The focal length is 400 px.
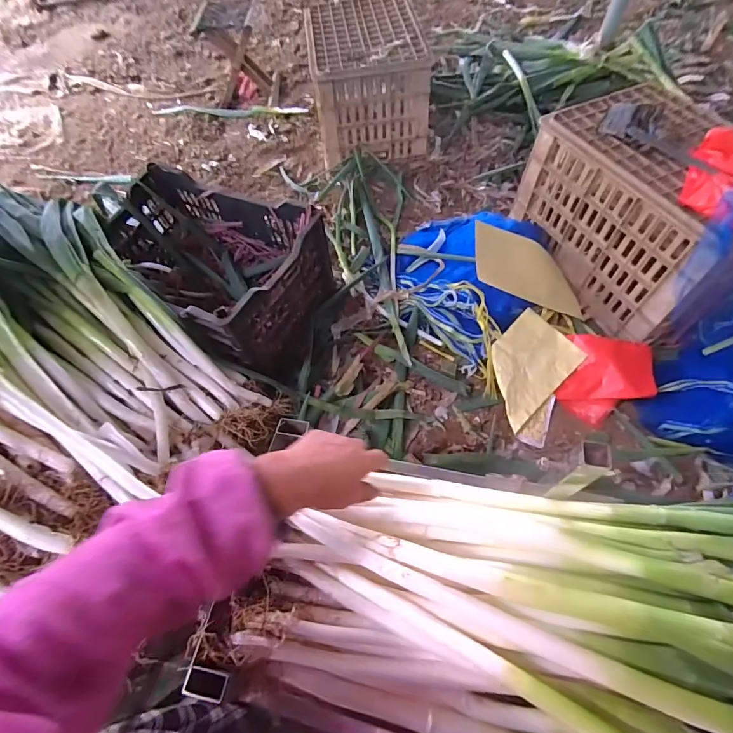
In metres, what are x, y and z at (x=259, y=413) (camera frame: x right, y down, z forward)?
(-0.197, 0.086, 0.732)

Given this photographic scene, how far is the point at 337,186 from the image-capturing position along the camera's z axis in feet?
4.058

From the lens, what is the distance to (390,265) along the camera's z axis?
3.504ft

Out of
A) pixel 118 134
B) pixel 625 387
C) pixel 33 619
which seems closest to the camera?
pixel 33 619

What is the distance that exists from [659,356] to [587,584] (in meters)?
0.695

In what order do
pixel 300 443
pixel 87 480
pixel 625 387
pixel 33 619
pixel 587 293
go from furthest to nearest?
1. pixel 587 293
2. pixel 625 387
3. pixel 87 480
4. pixel 300 443
5. pixel 33 619

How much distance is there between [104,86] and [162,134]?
0.542m

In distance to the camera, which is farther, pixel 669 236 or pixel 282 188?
pixel 282 188

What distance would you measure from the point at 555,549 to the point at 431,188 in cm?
109.0

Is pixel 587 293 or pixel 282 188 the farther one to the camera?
pixel 282 188

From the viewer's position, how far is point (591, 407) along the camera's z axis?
0.827 m

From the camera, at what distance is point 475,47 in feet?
5.220

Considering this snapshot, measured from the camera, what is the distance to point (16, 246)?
729 millimetres

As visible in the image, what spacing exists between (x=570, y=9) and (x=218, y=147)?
5.490 feet

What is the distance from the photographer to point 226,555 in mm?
293

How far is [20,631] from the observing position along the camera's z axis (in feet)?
0.744

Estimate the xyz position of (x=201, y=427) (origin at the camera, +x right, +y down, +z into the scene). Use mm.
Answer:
(-288, 107, 691)

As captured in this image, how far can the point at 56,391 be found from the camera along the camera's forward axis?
624 millimetres

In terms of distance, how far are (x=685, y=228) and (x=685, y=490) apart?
0.473m

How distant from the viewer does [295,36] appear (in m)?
1.771

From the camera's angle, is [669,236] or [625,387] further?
[625,387]

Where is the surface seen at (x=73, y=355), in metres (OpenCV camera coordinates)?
(-0.519, -0.020, 0.704)

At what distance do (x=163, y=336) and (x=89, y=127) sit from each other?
4.476 ft
